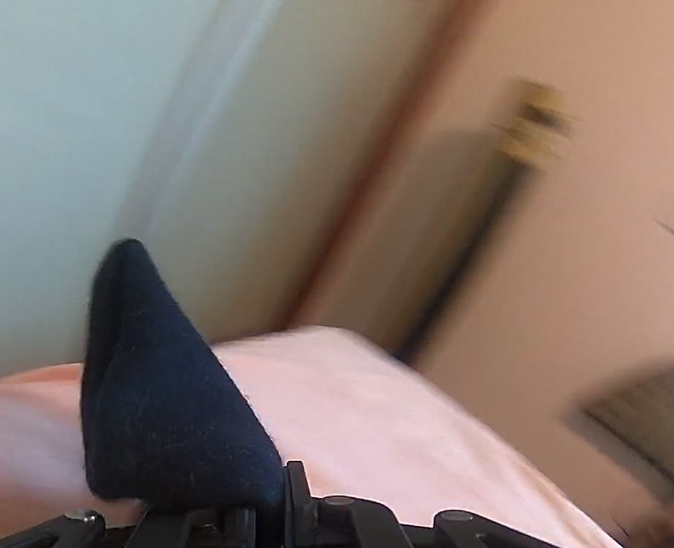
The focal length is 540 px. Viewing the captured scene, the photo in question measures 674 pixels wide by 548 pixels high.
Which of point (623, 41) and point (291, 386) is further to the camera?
point (623, 41)

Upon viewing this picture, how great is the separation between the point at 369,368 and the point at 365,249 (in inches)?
32.85

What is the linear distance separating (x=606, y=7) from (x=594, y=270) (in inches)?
26.69

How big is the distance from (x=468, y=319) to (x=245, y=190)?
24.83 inches

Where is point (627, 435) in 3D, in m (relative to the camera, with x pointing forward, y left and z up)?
(1.138, -0.715, -0.360)

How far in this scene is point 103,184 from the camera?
57.8 cm

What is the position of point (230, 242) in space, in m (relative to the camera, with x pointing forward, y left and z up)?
(1.005, 0.198, 0.060)

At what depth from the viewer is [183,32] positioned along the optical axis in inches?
21.78

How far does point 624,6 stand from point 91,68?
1.285m

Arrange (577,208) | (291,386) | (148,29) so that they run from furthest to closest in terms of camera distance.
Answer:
(577,208) > (148,29) > (291,386)

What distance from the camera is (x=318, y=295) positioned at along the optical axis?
4.627ft

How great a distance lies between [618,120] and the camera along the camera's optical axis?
116.3cm

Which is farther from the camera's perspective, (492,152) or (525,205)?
(525,205)

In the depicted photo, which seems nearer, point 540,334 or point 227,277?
point 227,277

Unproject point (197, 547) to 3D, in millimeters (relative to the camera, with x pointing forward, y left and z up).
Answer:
(85, 24, -48)

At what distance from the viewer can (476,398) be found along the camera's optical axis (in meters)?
1.273

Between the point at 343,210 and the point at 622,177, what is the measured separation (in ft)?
2.318

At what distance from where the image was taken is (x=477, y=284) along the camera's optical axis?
1.269m

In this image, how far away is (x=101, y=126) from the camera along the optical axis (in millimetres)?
526

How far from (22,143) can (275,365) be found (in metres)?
0.317

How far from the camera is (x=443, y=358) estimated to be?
50.92 inches

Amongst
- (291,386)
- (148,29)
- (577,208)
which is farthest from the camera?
(577,208)

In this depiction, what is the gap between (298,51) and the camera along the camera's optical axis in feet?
2.753
